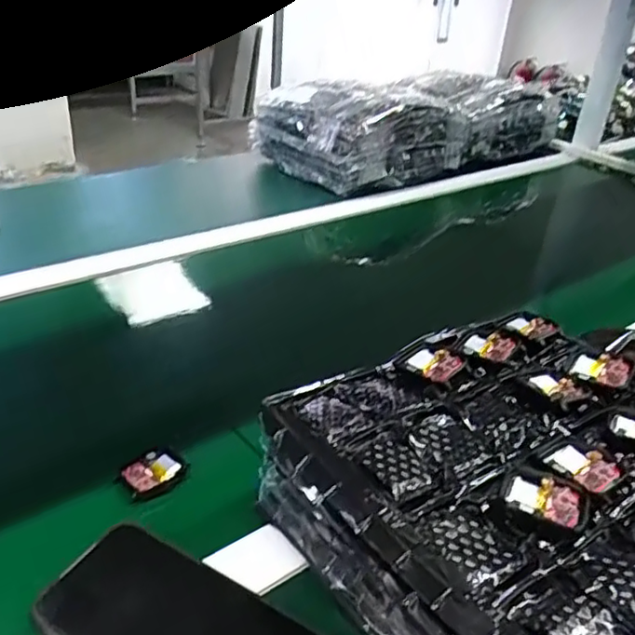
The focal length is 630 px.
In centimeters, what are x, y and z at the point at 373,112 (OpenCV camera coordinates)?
(8.8, -32.1, 99.0)

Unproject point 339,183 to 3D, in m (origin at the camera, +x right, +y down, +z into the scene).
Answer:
(0.035, -0.212, 1.005)

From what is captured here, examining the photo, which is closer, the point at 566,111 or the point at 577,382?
the point at 577,382

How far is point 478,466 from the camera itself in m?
0.358

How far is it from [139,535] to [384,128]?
29.99 inches

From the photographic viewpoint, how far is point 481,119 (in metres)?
1.161

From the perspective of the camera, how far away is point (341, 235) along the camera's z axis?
105.3 centimetres

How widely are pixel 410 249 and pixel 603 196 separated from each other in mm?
509

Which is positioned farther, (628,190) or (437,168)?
(628,190)

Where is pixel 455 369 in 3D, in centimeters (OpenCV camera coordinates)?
(9.3, 3.5, 42.7)

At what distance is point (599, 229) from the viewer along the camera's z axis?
1.450 metres

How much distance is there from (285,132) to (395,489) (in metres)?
0.844

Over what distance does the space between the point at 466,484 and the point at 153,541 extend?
19.5 centimetres

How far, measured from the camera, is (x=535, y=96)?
4.102 ft

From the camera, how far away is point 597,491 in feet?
1.138

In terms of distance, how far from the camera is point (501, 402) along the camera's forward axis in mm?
414

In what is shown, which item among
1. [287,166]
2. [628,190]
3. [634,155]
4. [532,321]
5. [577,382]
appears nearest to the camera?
[577,382]

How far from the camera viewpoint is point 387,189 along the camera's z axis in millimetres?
1075

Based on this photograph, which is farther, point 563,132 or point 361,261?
point 563,132

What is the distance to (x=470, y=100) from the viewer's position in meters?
1.189

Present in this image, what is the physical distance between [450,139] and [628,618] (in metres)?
0.974

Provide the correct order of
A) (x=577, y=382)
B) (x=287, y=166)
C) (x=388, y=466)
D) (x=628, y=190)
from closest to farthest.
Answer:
1. (x=388, y=466)
2. (x=577, y=382)
3. (x=287, y=166)
4. (x=628, y=190)

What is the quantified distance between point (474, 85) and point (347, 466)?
110.1 cm
